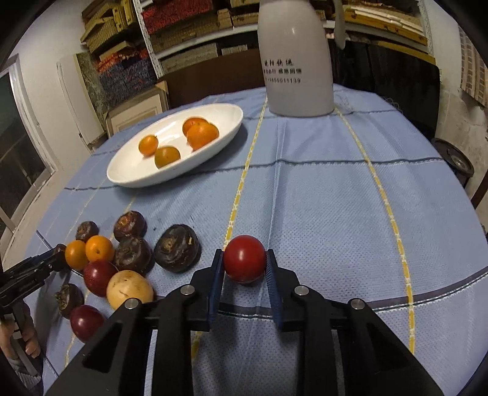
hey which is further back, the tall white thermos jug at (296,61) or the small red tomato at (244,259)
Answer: tall white thermos jug
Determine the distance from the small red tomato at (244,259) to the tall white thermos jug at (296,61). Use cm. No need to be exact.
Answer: 31
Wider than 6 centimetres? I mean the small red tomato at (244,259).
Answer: nope
